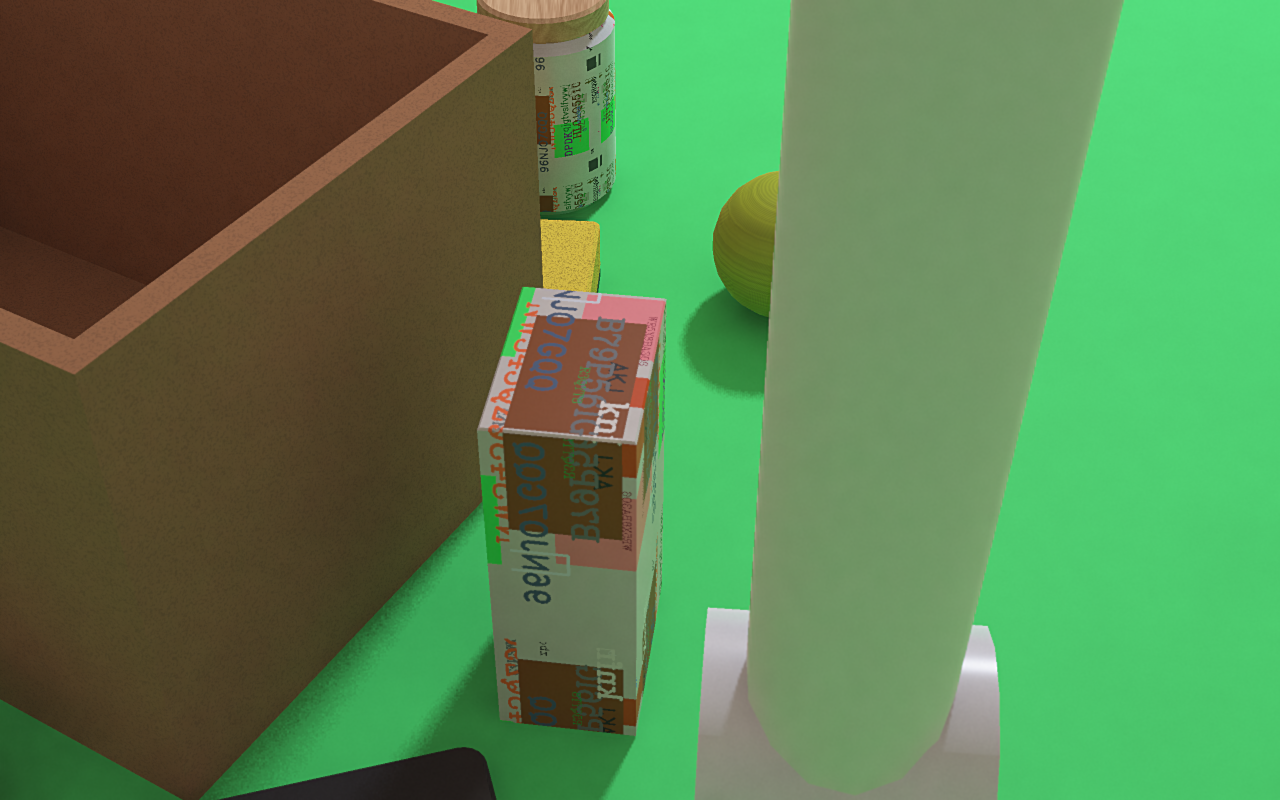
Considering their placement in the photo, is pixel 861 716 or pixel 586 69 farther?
pixel 586 69

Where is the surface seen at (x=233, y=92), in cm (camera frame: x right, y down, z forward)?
(-19.1, -14.5, 79.6)

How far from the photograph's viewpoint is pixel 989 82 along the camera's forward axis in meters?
0.296

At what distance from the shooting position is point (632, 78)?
1105 mm

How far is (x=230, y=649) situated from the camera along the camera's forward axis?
2.143ft

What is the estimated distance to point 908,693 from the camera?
448 millimetres

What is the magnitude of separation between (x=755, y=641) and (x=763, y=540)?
0.046m

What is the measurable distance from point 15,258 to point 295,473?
0.379 metres

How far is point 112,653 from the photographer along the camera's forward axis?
24.63 inches

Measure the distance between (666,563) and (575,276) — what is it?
18.1 cm

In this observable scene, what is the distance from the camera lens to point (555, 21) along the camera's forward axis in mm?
902

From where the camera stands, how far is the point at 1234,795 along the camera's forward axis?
0.672 meters

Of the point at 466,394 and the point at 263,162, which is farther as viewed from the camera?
the point at 263,162

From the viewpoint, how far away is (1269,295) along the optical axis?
0.926 m

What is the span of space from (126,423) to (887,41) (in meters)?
0.342

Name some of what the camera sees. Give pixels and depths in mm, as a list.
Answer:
- box (575, 506): 613 mm

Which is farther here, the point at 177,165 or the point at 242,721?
the point at 177,165

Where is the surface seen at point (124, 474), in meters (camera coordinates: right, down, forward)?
(-0.171, 0.025, 0.562)
